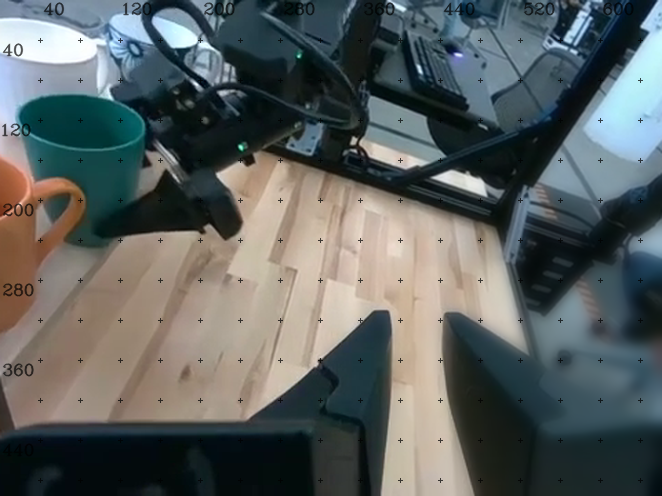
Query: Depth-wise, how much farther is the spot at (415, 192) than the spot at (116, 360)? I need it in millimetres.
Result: 387 mm.
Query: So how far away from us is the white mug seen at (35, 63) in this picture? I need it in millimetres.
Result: 405 mm.
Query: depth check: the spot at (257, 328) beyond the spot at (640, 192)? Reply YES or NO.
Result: NO.
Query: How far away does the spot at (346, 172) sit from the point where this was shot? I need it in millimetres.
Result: 854 mm.
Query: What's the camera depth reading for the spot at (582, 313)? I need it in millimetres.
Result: 2043 mm.
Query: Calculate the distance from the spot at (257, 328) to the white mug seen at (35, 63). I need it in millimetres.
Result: 334 mm.
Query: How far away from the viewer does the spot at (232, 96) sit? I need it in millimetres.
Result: 385 mm.
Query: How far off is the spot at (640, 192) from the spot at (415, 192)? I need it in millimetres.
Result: 442 mm.
